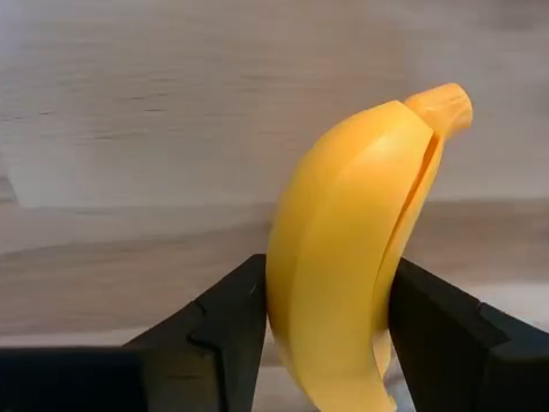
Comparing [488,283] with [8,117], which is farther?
[488,283]

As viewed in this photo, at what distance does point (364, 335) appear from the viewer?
0.290ft

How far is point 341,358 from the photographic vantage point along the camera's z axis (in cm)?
9.1

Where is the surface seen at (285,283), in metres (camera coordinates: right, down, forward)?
(0.003, 0.018, 0.084)

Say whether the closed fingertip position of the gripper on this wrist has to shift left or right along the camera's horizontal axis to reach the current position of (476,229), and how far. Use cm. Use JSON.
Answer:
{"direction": "right", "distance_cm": 6.2}

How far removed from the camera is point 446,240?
14.2 centimetres

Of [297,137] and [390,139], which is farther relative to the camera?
[297,137]

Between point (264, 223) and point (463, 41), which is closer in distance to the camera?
point (463, 41)

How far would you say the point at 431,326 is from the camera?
7.3 cm

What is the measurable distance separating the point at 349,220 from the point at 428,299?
2.3cm

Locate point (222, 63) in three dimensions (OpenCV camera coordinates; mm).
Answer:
(-14, -39, 103)

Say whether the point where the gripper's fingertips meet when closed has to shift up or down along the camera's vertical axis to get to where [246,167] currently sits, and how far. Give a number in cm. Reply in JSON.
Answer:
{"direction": "up", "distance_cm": 3.2}

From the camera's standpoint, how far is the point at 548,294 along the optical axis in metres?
0.164

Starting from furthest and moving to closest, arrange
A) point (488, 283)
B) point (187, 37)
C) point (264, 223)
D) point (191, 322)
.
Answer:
point (488, 283), point (264, 223), point (187, 37), point (191, 322)

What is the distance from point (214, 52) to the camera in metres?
0.101

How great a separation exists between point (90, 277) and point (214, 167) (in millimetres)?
63

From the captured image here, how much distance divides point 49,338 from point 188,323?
0.117 meters

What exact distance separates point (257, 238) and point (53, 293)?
0.255 feet

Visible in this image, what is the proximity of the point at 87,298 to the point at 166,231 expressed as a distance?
0.043 metres

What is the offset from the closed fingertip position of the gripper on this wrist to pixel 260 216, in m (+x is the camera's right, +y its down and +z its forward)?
(-0.022, -0.016, 0.021)

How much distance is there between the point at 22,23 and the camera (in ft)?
0.311

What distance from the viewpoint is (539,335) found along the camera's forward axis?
59 mm

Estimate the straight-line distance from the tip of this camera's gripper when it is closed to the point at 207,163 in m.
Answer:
0.051

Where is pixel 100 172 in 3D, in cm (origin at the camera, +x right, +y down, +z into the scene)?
(-5.3, -1.0, 11.7)

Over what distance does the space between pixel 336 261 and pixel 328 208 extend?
12mm

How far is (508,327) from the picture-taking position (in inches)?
2.43

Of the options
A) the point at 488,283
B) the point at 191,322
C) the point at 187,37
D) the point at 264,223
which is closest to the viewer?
the point at 191,322
